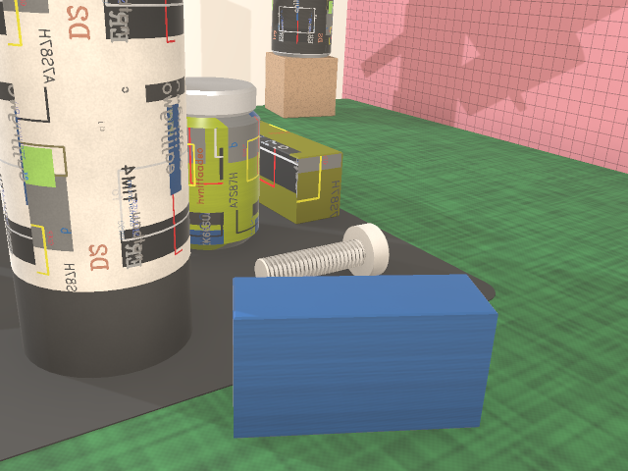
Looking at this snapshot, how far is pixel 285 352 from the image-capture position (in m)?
0.227

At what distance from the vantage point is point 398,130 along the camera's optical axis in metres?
0.746

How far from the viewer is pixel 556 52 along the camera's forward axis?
65.1 cm

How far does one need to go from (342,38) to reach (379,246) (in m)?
2.941

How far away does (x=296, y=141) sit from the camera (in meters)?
0.471

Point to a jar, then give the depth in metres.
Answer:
[222,161], 0.374 metres

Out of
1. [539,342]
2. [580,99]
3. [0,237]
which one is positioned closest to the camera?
[539,342]

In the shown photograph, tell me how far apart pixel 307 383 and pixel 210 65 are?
9.123ft

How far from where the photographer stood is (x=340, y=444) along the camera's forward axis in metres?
0.239

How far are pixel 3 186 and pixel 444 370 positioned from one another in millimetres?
183

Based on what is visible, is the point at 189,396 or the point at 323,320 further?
the point at 189,396

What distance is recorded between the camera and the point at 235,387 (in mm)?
230

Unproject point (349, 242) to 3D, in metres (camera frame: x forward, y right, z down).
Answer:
(0.362, 0.020, 0.004)

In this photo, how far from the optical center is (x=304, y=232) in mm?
434

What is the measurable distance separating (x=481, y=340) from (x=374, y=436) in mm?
54

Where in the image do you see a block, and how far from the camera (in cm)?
[358, 353], 23.1 cm

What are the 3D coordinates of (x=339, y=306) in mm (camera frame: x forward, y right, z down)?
(230, 9, 25)

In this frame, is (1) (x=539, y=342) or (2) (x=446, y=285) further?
(1) (x=539, y=342)

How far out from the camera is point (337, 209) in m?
0.463
